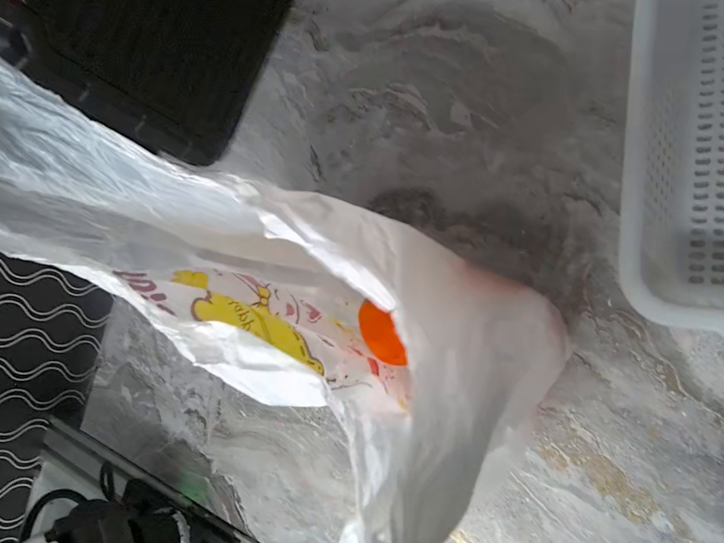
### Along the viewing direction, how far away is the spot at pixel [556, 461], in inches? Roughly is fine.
17 in

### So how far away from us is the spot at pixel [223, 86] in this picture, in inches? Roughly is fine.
27 in

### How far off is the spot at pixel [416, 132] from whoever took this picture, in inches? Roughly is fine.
23 in

